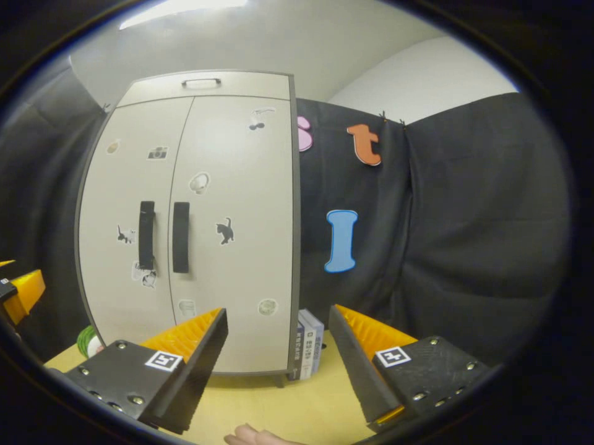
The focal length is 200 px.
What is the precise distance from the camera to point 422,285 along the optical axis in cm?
78.5

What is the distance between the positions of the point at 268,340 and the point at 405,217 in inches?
34.85

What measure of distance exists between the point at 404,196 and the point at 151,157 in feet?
3.409

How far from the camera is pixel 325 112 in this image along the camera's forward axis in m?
0.849

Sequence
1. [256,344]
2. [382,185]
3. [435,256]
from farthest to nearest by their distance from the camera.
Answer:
[382,185] → [435,256] → [256,344]

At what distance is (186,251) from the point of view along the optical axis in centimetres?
31.6

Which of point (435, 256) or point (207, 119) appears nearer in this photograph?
point (207, 119)

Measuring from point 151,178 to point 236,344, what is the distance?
0.475 meters

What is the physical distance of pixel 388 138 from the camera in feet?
2.903

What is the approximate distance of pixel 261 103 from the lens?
0.411m

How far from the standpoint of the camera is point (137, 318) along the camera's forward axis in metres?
0.298

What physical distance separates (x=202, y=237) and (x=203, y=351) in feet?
1.032

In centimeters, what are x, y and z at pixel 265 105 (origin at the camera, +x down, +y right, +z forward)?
(-33.7, -6.9, 41.3)

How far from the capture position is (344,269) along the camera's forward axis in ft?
2.878

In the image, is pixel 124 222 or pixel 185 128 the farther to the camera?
pixel 185 128

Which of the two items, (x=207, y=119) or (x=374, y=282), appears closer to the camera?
(x=207, y=119)

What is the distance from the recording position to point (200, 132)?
1.192ft

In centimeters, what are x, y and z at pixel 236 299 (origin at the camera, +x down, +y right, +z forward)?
(18.5, -12.5, 37.4)

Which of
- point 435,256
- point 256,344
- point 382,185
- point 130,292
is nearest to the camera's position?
point 130,292

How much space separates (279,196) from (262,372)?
52.8cm

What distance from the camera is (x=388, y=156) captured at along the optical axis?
88.5 centimetres

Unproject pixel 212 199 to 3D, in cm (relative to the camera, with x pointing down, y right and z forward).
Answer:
(-5.3, -16.8, 36.8)

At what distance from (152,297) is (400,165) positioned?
3.807ft
